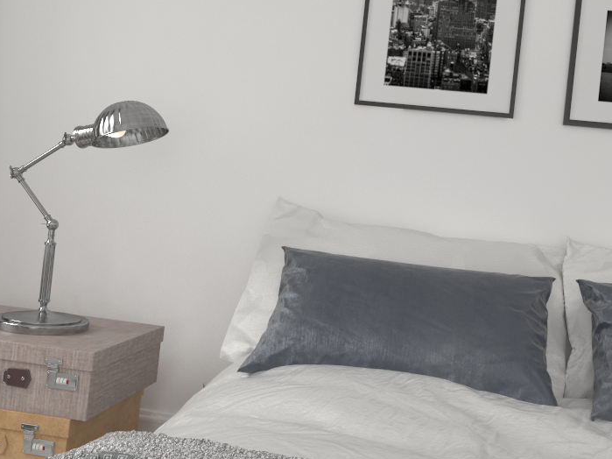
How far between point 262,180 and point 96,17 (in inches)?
33.9

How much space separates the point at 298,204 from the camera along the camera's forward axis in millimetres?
2730

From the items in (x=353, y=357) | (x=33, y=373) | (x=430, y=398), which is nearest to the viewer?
(x=430, y=398)

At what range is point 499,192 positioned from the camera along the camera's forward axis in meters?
2.60

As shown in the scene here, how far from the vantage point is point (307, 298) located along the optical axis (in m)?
2.12

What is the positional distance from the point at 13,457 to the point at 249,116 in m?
1.31

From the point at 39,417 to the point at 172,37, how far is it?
139cm

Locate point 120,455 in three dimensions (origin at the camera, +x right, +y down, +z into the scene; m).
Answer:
(-0.26, 0.31, 1.10)

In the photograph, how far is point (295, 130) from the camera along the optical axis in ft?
8.96

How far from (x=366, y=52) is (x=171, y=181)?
2.73 feet

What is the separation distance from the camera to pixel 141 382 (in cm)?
248

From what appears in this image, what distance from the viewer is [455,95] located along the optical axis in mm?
2617

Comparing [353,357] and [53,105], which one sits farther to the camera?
[53,105]

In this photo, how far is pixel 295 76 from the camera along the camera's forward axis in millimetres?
2726

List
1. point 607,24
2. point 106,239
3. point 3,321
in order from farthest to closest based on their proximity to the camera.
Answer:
point 106,239
point 607,24
point 3,321

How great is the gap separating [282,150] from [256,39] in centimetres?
40

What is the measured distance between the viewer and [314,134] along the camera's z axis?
2715 millimetres

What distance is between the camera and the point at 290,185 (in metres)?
2.74

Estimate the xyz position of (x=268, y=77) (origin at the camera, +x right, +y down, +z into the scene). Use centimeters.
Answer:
(-13, -54, 274)

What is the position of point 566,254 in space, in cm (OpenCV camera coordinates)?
(84, 8, 245)

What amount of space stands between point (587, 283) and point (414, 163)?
734mm

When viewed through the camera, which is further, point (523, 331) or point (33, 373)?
point (33, 373)
